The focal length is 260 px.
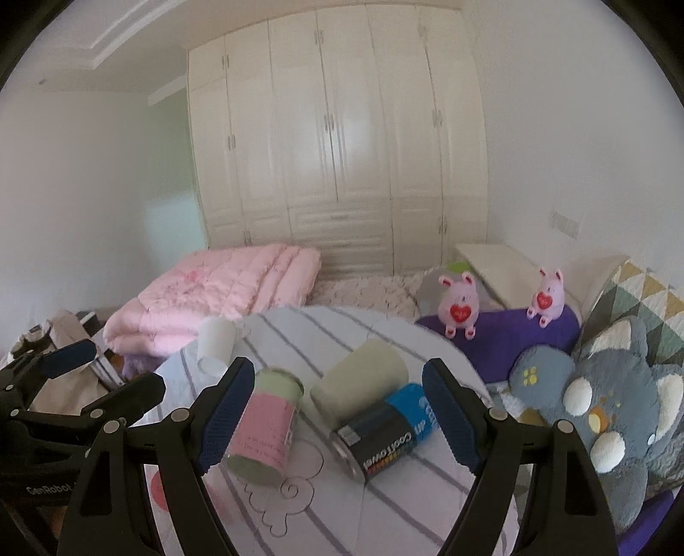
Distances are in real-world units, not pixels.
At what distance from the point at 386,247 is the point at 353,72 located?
1.43 m

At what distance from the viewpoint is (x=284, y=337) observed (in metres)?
0.47

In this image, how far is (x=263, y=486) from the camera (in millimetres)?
218

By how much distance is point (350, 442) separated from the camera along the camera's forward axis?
21.0 centimetres

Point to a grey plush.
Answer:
(607,411)

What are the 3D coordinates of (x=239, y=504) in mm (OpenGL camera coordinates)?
(-103, -221, -196)

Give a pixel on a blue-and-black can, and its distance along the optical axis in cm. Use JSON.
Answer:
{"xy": [385, 432], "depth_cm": 21.7}

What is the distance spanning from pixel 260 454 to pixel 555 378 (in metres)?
0.70

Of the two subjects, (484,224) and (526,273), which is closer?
(526,273)

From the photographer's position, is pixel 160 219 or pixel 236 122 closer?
pixel 236 122

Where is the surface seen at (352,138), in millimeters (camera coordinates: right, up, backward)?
(111, 1125, -1693)

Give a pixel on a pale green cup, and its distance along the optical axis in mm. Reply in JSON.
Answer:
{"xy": [359, 385], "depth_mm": 280}

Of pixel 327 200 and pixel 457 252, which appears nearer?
pixel 457 252

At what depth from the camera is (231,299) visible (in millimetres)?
1042

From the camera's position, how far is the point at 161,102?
188.7cm

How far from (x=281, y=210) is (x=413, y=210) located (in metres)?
1.02

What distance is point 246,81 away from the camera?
1.51 metres

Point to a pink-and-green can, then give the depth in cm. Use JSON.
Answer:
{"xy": [267, 432], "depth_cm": 22.8}

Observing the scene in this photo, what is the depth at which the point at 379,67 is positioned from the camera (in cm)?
140.4

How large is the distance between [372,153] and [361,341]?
1708 mm

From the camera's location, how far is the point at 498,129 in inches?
51.34
